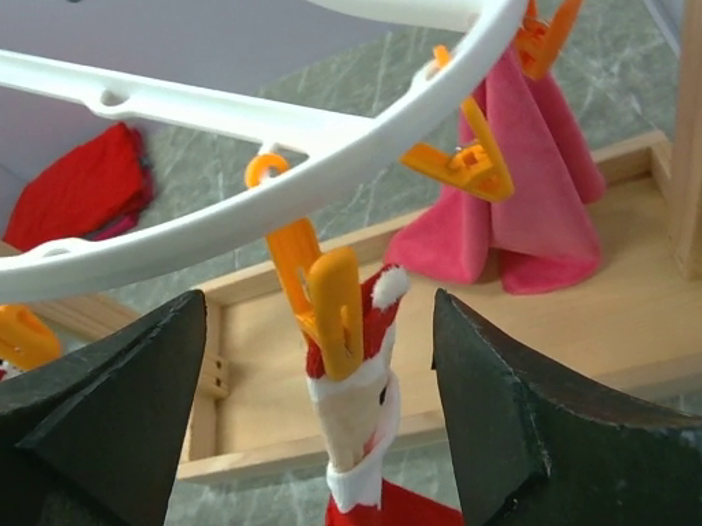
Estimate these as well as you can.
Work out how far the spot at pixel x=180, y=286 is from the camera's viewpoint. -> Close to 78.6 centimeters.
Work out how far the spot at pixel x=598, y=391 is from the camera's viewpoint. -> Close to 8.3 centimeters.
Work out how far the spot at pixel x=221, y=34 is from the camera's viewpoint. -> Close to 85.2 centimeters.
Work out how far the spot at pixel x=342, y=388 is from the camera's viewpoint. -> Close to 16.4 centimeters.
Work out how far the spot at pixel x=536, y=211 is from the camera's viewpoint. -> Close to 46.1 centimeters.
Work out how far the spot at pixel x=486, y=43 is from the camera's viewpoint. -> Close to 16.1 centimeters.
